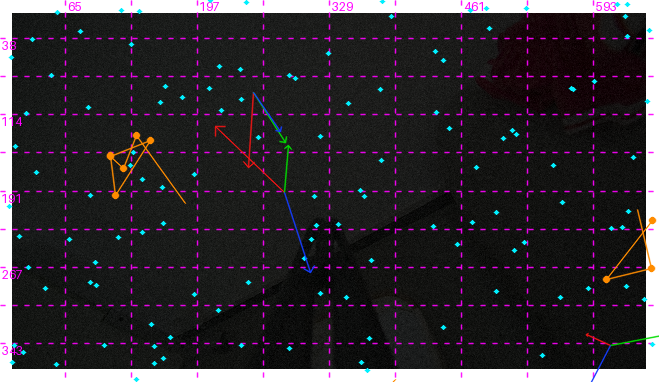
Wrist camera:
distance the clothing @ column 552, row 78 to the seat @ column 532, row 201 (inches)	4.3
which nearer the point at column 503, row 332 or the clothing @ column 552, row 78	clothing @ column 552, row 78
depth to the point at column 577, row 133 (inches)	7.7
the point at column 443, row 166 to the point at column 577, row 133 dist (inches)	8.6
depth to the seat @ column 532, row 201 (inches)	8.6
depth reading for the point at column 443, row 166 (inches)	16.3
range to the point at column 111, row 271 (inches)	32.0
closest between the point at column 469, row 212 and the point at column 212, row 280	point at column 469, row 212
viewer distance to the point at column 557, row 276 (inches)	7.8
